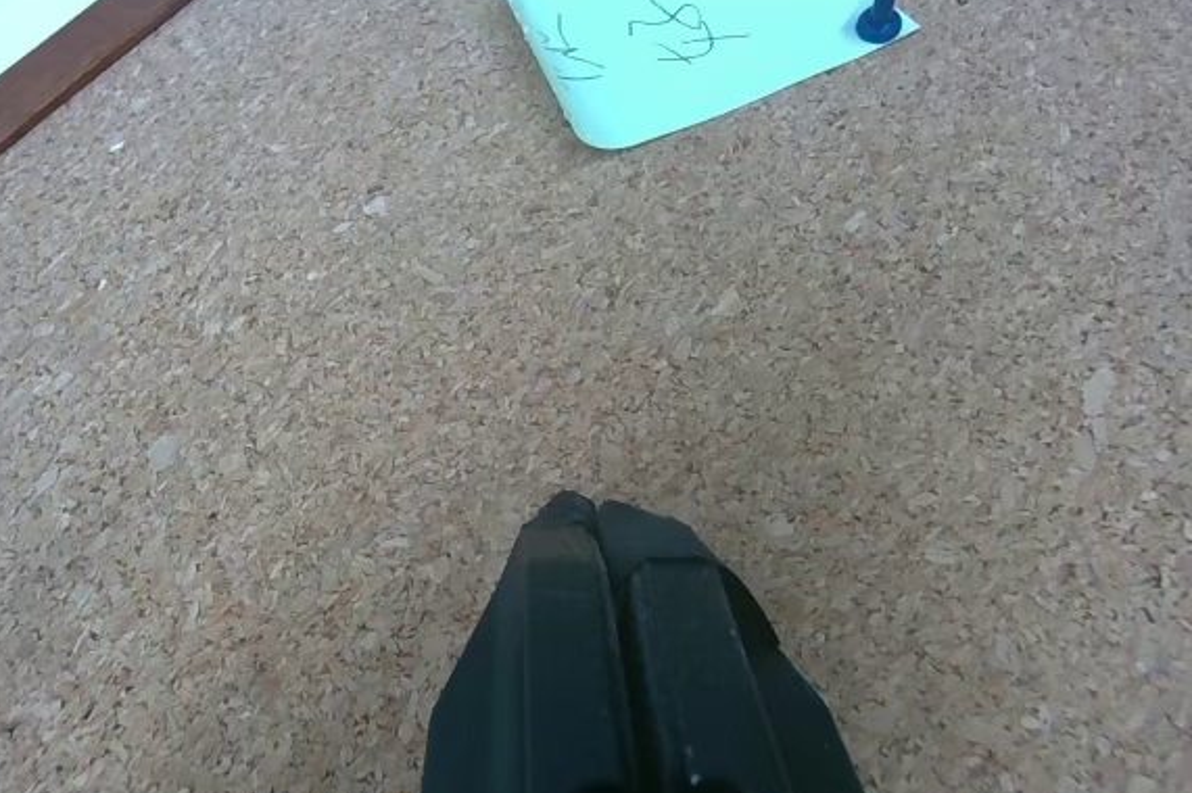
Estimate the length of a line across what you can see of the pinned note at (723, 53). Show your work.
Actual size: about 6.0 cm
Opposite edges: (533, 53), (869, 53)
Size in pixels = 869 - 533 = 336 px
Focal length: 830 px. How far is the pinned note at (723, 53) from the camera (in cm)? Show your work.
Distance from the camera = focal length * actual size / size in pixels = 830 * 6.0 / 336 = 14.8 cm
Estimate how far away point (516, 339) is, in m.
0.12
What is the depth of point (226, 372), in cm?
12.6
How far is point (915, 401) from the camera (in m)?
0.11
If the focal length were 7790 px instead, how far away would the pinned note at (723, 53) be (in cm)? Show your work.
Distance from the camera = focal length * actual size / size in pixels = 7790 * 6.0 / 336 = 139.1 cm
